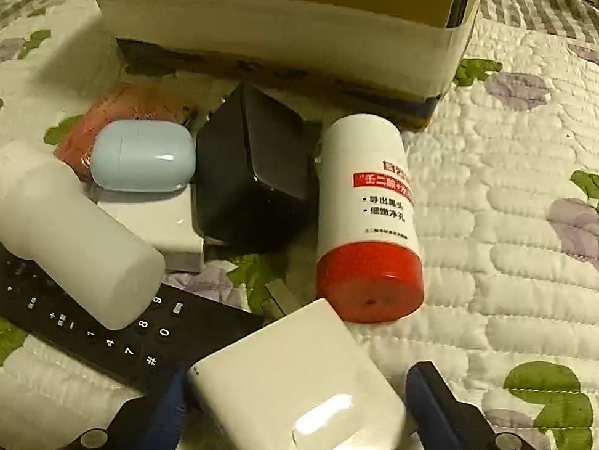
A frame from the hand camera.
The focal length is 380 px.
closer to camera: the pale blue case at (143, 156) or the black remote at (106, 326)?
The black remote
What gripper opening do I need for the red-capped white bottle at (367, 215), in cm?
3 centimeters
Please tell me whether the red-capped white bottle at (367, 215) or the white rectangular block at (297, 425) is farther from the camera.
The red-capped white bottle
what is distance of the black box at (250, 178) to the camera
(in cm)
13 centimeters
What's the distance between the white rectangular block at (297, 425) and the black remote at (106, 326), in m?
0.07 meters
